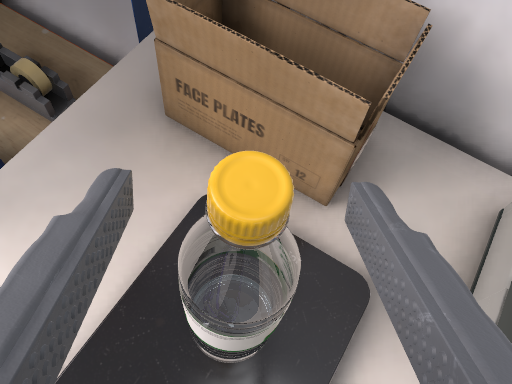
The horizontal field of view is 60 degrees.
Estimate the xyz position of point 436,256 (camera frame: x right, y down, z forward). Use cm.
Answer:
(4.9, 1.8, 12.2)

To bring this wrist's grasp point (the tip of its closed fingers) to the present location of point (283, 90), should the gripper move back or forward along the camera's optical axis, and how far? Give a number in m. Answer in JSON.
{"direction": "forward", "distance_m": 0.156}

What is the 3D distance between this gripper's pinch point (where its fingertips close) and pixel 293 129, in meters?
0.198

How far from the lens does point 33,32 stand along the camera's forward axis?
74.4cm

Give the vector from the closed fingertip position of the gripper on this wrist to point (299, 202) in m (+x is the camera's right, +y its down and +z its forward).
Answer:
(0.047, 0.009, 0.253)

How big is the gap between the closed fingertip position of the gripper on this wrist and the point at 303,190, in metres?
0.256

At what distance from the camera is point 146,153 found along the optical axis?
0.433 m

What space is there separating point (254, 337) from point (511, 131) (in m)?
0.345

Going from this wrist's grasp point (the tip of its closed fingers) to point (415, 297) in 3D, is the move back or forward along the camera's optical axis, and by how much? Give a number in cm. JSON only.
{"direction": "back", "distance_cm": 6.1}

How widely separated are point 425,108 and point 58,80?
50.4 centimetres

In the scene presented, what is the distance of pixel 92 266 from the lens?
118 millimetres

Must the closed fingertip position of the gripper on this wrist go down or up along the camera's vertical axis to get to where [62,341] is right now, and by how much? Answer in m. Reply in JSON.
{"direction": "down", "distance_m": 0.031}

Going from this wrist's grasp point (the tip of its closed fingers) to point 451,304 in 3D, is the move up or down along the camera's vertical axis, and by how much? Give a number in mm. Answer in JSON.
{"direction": "down", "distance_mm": 25}

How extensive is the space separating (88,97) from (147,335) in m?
0.258

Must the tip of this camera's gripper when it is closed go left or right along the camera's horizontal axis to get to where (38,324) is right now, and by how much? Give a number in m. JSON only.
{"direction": "left", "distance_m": 0.038}

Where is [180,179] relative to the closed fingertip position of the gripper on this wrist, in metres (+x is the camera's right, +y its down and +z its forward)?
(-0.067, -0.013, 0.254)

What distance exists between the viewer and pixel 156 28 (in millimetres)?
351

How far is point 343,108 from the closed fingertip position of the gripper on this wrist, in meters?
0.159

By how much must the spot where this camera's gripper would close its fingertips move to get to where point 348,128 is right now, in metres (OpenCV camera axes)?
(0.072, -0.047, 0.150)

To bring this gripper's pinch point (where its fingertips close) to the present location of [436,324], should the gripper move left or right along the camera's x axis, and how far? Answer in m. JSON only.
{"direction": "right", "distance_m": 0.045}
